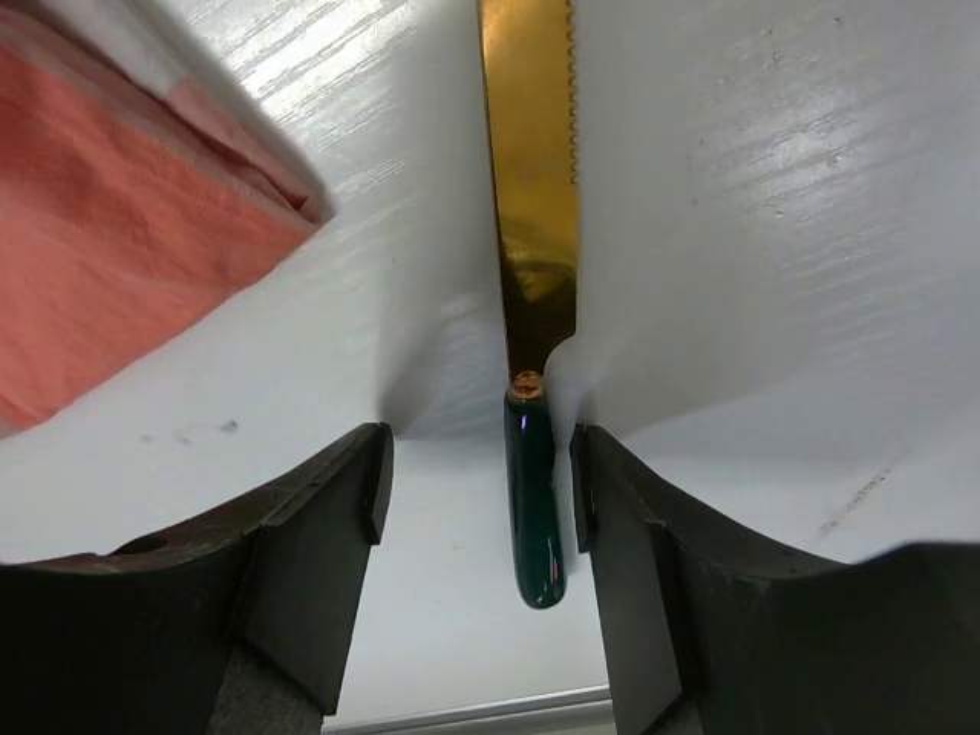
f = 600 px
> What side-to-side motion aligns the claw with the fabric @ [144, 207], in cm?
Lining my fingers up with the fabric @ [144, 207] takes a sideways move of 5.8 centimeters left.
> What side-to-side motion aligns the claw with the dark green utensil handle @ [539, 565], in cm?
Lining my fingers up with the dark green utensil handle @ [539, 565] takes a sideways move of 1.6 centimeters right.
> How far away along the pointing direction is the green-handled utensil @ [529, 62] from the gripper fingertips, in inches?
The forward offset of the green-handled utensil @ [529, 62] from the gripper's fingertips along the gripper's axis is 0.6 inches.
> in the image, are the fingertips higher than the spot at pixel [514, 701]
Yes.
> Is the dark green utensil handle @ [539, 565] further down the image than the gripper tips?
Yes.
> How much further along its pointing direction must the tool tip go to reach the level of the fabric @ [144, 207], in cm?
The gripper's remaining advance to be level with the fabric @ [144, 207] is 0.7 centimeters.
